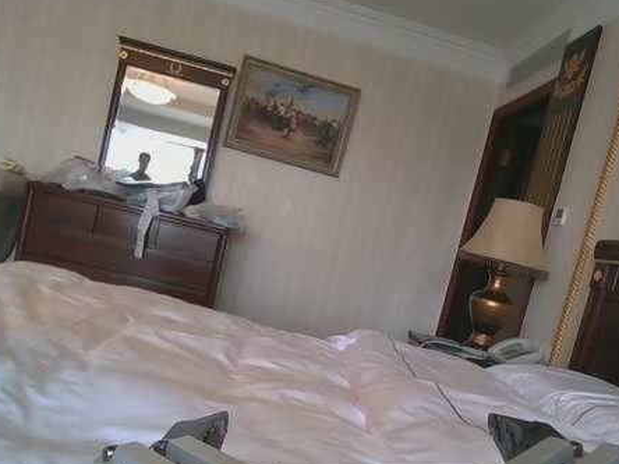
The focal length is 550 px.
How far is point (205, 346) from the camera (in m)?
1.320
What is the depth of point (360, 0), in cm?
357.3
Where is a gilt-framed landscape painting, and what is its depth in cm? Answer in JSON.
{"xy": [293, 116], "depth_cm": 370.6}
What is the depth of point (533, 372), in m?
1.832
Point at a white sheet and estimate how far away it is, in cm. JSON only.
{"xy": [29, 364], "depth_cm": 88.1}
